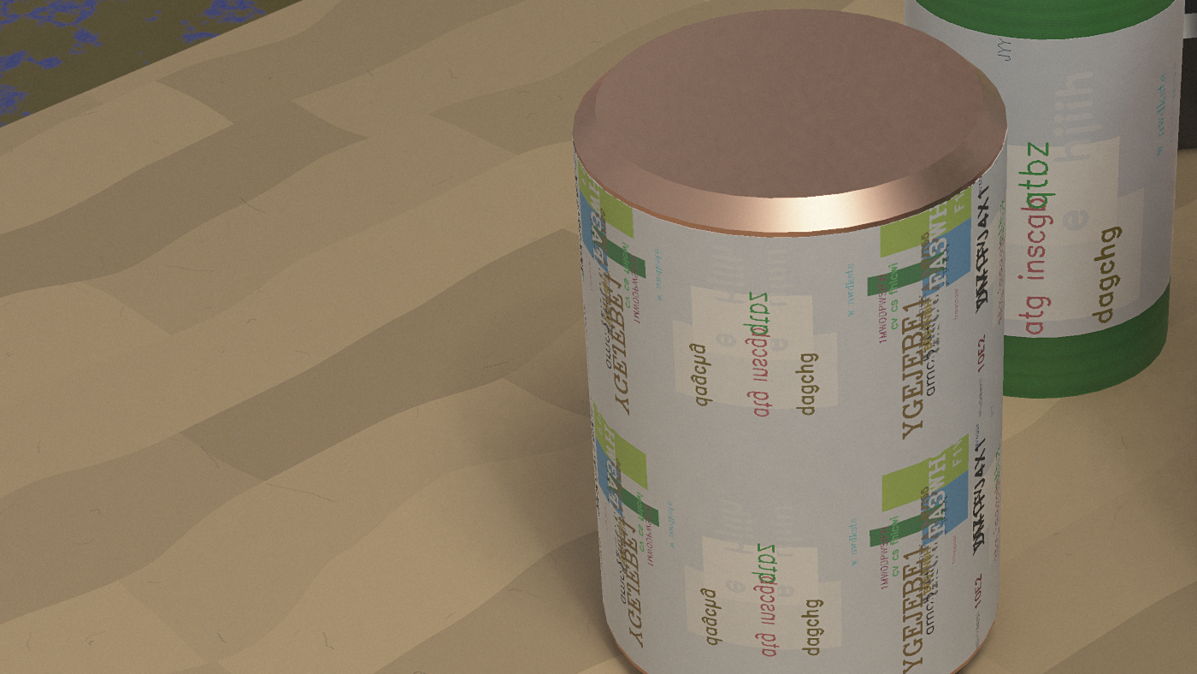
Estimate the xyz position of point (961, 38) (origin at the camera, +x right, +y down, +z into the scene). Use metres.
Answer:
(0.070, -0.058, 0.628)

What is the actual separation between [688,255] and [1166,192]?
0.527 feet

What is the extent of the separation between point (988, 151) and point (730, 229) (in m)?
0.048

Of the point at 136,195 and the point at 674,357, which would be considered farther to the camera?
the point at 136,195

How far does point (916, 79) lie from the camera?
1.821 feet

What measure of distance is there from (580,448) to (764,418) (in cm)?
12.1

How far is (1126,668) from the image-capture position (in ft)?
1.944

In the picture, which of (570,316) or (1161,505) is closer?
(1161,505)

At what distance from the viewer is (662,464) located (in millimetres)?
559

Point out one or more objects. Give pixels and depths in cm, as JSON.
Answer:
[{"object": "can", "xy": [795, 345], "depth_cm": 53.5}]

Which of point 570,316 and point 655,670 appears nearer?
point 655,670

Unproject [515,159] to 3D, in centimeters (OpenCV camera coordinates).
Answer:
(-2.0, -4.2, 76.0)

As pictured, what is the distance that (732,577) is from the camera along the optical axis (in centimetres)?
56.4

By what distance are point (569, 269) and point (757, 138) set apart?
0.181 m

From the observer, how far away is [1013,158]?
2.088 feet

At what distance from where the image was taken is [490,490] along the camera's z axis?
0.650 meters

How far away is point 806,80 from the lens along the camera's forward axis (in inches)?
21.92

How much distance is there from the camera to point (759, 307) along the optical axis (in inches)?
20.93
